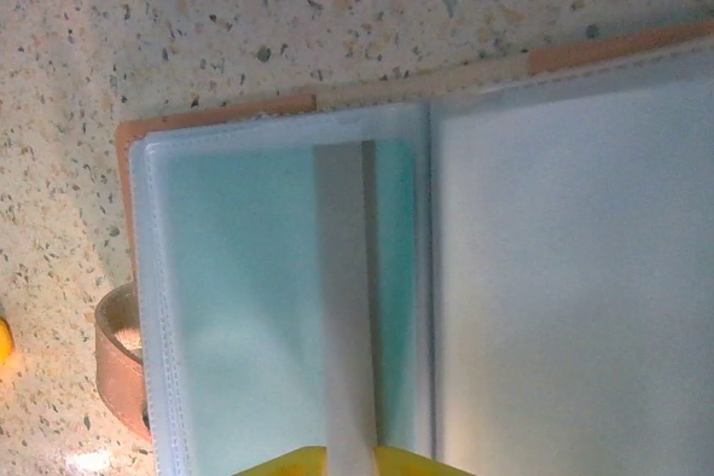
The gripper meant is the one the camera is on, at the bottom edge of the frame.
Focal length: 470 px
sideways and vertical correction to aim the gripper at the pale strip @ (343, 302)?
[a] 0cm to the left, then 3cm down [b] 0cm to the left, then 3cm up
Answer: b
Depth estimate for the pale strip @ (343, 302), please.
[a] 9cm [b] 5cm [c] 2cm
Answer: a
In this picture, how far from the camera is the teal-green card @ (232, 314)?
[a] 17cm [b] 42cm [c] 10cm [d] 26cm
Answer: c
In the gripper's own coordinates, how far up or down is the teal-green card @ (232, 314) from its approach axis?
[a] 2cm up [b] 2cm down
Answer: a
